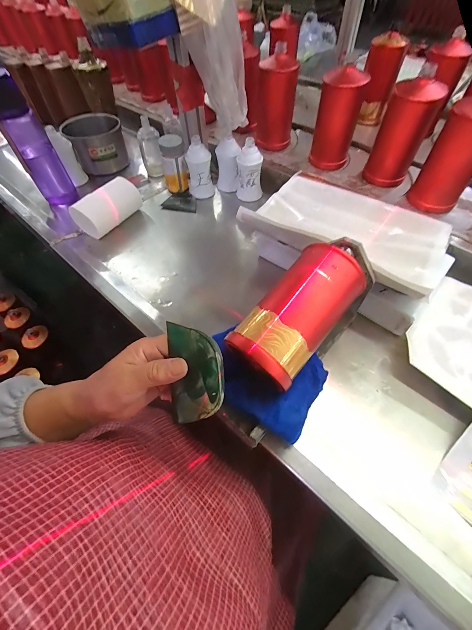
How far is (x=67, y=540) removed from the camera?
16.6cm

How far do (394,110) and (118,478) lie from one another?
70.9 centimetres

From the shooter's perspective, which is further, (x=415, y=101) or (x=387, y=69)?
(x=387, y=69)

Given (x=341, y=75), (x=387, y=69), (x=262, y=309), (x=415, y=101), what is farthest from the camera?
(x=387, y=69)

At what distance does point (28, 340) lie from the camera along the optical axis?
0.92 m

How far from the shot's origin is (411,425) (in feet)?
1.11

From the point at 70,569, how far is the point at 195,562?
124 mm

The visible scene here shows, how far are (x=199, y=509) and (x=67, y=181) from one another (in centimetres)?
71.2

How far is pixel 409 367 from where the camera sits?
15.05 inches

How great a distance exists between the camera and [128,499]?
8.80 inches

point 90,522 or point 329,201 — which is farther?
point 329,201

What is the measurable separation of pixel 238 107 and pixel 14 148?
1.543 feet

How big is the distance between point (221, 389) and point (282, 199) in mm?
407

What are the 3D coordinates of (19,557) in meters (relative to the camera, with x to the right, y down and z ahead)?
(-0.115, 0.129, 0.144)

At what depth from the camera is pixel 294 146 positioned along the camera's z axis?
70.9cm

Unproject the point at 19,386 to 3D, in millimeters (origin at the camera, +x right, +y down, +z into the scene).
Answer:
(-235, 78, 293)

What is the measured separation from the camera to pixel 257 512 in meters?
0.33

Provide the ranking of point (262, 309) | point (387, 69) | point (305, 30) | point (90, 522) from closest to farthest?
1. point (90, 522)
2. point (262, 309)
3. point (387, 69)
4. point (305, 30)

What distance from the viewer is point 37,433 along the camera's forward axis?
0.28 m

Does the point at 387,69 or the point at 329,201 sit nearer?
the point at 329,201

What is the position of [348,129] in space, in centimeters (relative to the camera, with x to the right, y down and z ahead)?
(24.7, -40.8, 59.4)

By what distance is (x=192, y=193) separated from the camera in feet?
2.08

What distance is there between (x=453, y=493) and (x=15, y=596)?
15.18 inches
